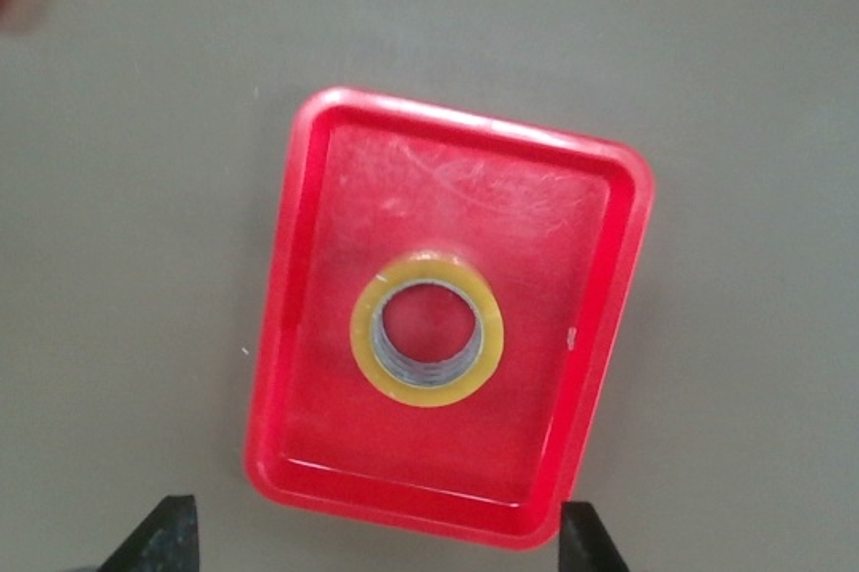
the red tray at 397,180 offset from the jaw tips along pointing direction: 32.8 centimeters
